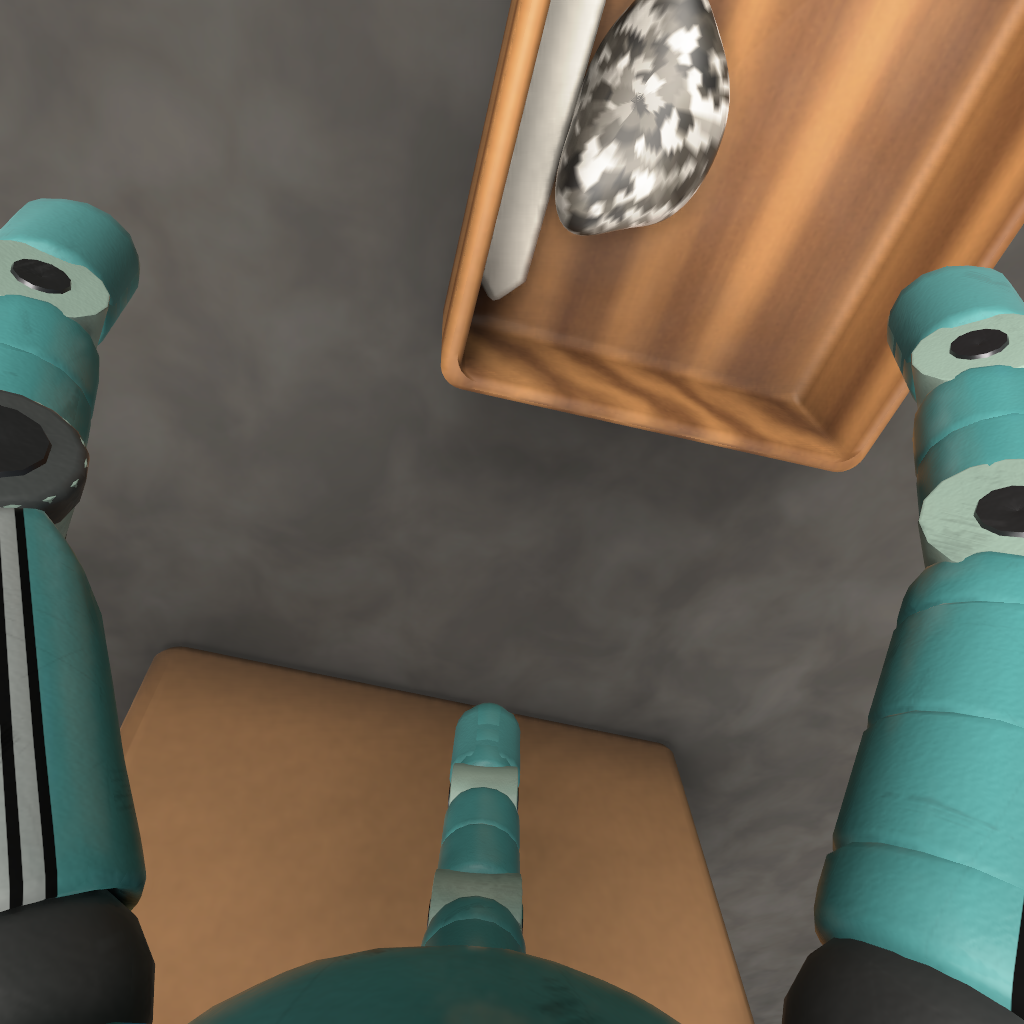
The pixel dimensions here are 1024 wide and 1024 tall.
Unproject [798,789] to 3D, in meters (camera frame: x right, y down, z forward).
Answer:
(0.196, 0.190, 0.449)

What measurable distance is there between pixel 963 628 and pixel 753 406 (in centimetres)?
19.8

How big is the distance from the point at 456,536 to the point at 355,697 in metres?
0.109

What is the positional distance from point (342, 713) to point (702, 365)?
0.236 m

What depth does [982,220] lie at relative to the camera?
191 mm

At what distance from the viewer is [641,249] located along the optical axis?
0.731 feet

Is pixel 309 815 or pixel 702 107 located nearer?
pixel 702 107

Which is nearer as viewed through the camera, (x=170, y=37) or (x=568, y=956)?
(x=170, y=37)

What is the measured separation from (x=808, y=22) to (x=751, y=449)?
12.4 centimetres

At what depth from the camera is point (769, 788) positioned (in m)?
0.446

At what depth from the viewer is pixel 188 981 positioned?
0.224 metres

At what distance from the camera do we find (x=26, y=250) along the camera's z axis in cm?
9.0

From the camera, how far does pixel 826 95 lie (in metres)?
0.199

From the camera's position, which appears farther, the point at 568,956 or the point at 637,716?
the point at 637,716

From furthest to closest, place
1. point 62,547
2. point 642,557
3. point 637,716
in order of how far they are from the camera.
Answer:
point 637,716
point 642,557
point 62,547

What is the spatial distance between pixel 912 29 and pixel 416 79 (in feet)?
0.478

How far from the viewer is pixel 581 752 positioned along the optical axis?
0.370 m

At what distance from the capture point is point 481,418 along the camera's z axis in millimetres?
263

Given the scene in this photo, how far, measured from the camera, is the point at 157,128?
198mm

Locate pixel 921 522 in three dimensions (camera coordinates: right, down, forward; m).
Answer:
(0.045, 0.001, 0.072)

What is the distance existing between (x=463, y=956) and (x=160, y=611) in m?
0.327

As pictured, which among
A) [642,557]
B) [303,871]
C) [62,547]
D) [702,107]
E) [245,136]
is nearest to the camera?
[62,547]

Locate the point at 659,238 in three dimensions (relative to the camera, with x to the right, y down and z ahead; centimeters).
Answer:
(5.0, -9.2, 22.1)
